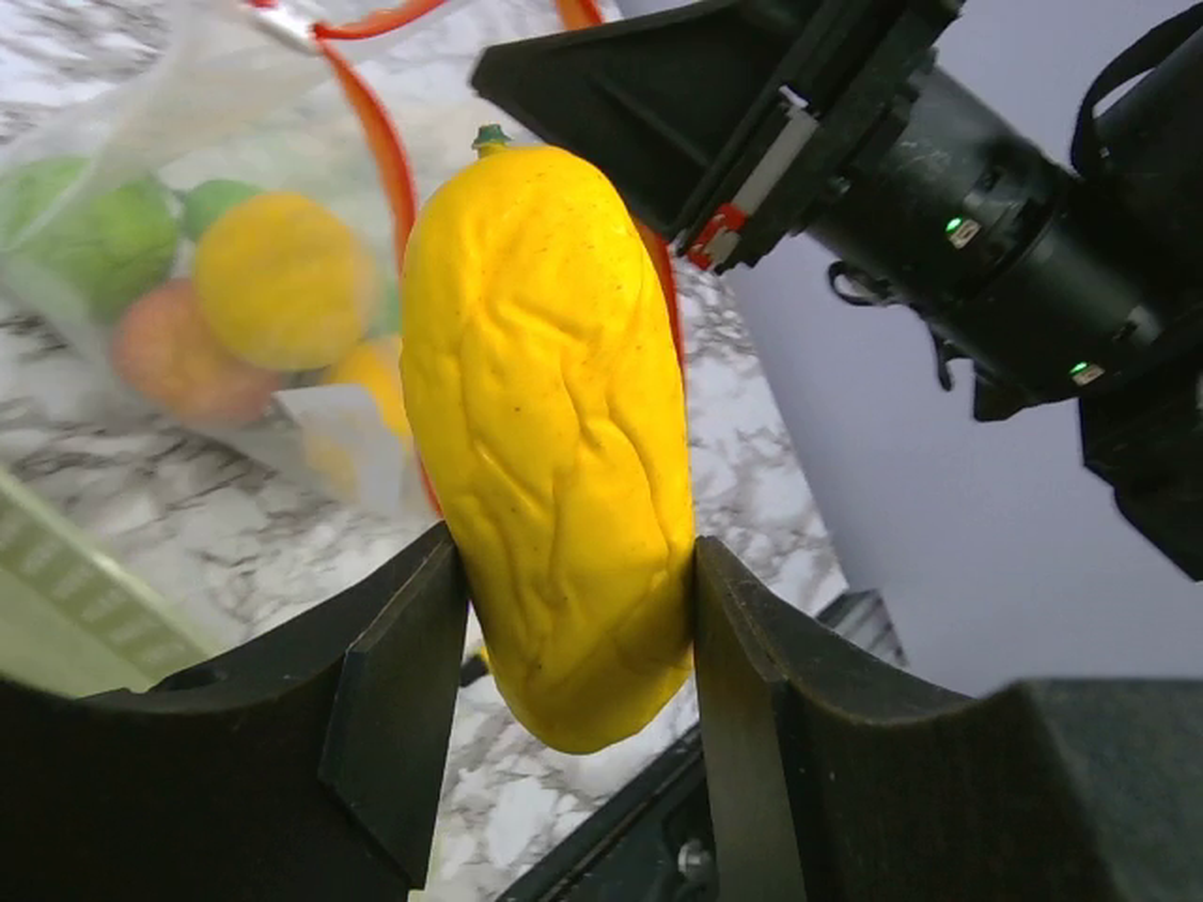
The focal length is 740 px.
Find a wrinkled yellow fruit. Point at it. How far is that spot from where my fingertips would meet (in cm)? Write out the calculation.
Where the fingertips would meet: pixel (574, 553), depth ≈ 14.9 cm
Wrinkled yellow fruit: pixel (540, 374), depth ≈ 11.4 cm
Forward = object depth - fingertip depth = 11.4 - 14.9 = -3.5 cm
Right of the fingertips ≈ -0.4 cm
Down from the fingertips ≈ -3.2 cm
Total distance = sqrt(forward^2 + right^2 + down^2) = sqrt((-3.5)^2 + (-0.4)^2 + (-3.2)^2) = 4.8 cm
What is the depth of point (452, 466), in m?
0.121
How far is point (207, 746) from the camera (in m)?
0.051
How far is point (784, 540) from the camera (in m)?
0.732
